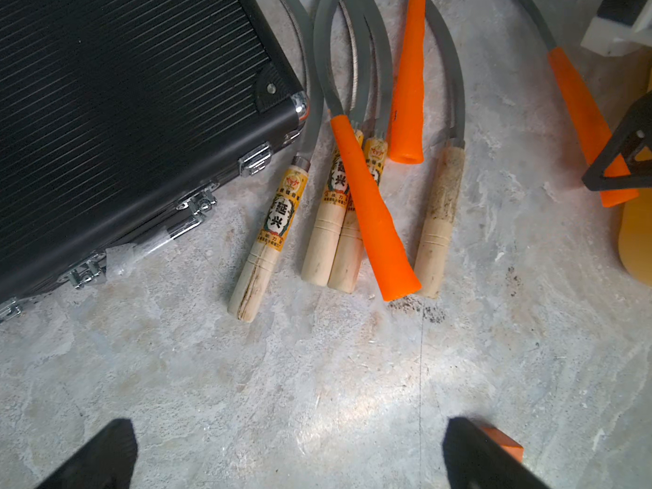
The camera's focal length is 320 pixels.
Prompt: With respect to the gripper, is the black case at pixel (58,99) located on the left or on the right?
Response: left

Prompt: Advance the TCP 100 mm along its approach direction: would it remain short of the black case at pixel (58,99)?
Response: yes

